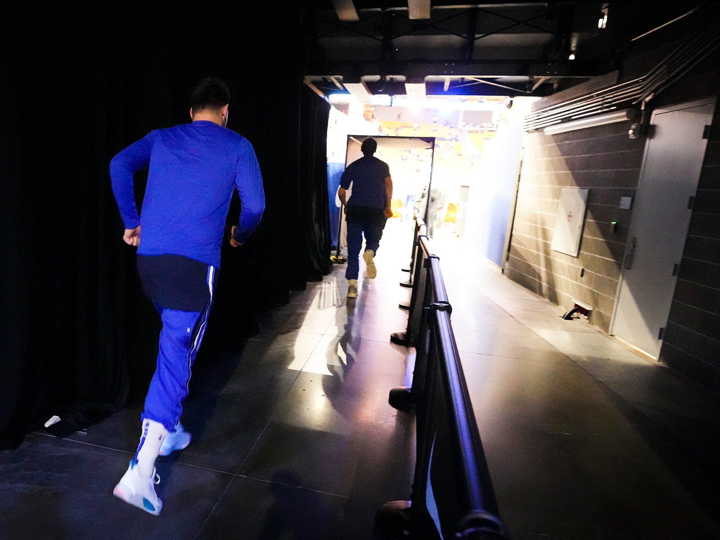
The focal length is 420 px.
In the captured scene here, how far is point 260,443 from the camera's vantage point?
2.27 meters

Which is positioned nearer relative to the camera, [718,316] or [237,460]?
[237,460]

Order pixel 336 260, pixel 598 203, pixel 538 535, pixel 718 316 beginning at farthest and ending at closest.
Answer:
pixel 336 260 > pixel 598 203 > pixel 718 316 > pixel 538 535

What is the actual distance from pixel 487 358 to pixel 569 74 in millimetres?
3653

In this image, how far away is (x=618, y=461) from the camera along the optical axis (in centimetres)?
248

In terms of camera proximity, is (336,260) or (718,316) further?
(336,260)

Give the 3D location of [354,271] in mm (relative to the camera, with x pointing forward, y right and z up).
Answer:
(5255, -69, -16)

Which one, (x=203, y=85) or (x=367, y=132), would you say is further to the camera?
(x=367, y=132)

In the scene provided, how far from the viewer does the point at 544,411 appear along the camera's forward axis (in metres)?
2.98

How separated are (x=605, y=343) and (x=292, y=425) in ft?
12.2

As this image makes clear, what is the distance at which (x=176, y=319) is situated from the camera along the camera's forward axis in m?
1.77

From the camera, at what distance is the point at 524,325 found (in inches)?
198

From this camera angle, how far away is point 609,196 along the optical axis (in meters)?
5.05

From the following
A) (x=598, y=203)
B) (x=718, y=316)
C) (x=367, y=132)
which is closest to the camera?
(x=718, y=316)

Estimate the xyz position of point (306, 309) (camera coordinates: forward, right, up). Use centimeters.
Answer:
(481, -62, -45)

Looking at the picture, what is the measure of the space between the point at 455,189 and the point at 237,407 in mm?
15913

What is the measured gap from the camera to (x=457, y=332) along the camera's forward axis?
14.8ft

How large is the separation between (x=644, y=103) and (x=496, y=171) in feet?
15.8

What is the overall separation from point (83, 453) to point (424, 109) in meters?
18.3

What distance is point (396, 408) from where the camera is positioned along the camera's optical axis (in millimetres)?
2781

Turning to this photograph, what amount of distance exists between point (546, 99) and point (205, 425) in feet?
22.6

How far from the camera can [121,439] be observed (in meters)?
2.18

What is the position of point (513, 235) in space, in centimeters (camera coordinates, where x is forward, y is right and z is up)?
(788, 285, 65)
